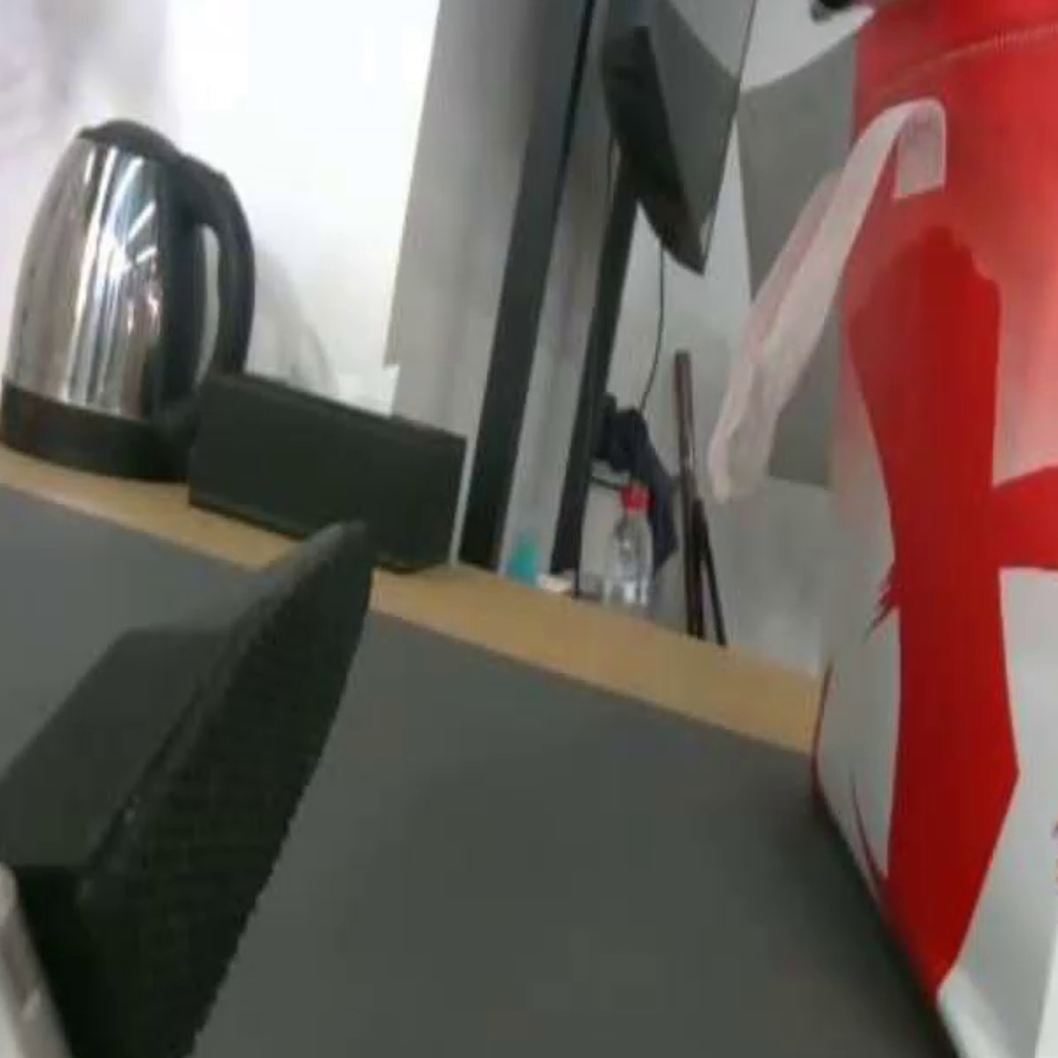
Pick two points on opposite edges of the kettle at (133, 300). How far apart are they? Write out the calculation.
Actual size ≈ 20.1 cm
Edge pixels: (20, 279), (250, 323)
Apparent size = √((250 − 20)² + (323 − 279)²) = 234 px
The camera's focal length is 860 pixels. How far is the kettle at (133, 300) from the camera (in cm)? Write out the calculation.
Depth = focal length × actual size / apparent size = 860 × 20.1 / 234 = 73.9 cm
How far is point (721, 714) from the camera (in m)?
0.692
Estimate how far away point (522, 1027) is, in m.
0.270
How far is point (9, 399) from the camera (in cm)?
76.2
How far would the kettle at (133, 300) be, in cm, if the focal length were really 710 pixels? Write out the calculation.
Depth = focal length × actual size / apparent size = 710 × 20.1 / 234 = 61.0 cm
